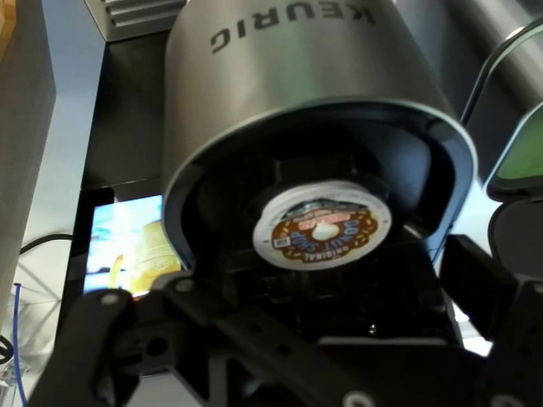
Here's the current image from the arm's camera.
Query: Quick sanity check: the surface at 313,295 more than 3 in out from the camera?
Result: yes
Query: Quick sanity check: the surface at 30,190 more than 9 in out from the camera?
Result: yes
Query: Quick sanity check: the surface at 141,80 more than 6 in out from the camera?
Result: yes
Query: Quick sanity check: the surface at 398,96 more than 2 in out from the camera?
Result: yes
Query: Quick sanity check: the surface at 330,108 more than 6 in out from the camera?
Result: no
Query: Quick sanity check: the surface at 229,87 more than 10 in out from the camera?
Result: no
